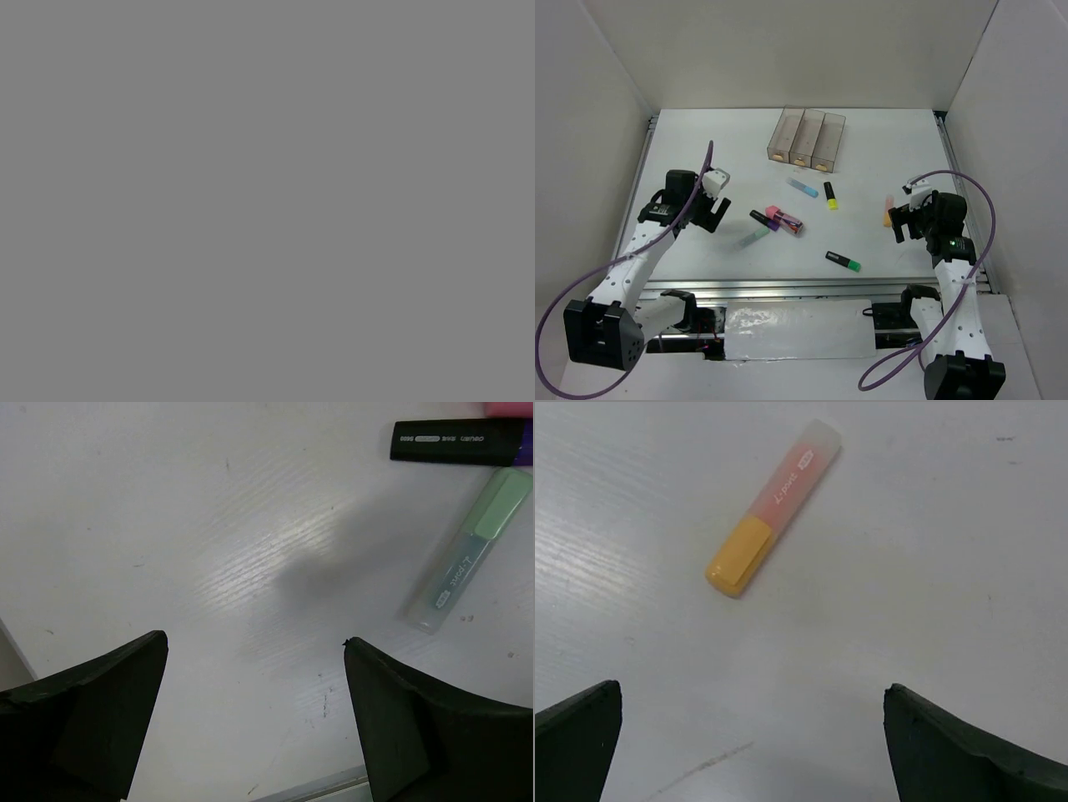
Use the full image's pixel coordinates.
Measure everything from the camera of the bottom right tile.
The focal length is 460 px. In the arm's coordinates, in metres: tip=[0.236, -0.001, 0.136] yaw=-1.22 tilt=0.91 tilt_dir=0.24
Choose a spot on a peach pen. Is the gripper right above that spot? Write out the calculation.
Peach pen: pixel (773, 507)
Spot straight below the gripper: (731, 673)
Error right in the picture ≈ 0.024 m
Error up in the picture ≈ 0.098 m
Picture right, in the arm's axes = (cos(yaw), sin(yaw)) = (cos(-1.22), sin(-1.22)) = (0.344, -0.939)
Picture up, in the arm's axes = (-sin(yaw), cos(yaw)) = (0.939, 0.344)
Move = error right · picture right + error up · picture up = 0.024 · (0.344, -0.939) + 0.098 · (0.939, 0.344) = (0.100, 0.011) m
Target = tip + move = (0.236, -0.001) + (0.100, 0.011) = (0.336, 0.010) m
Distance to move = √(0.100² + 0.011²) = 0.101 m
Lined up (within 0.02 m)? 0.101 ≥ 0.02, so no
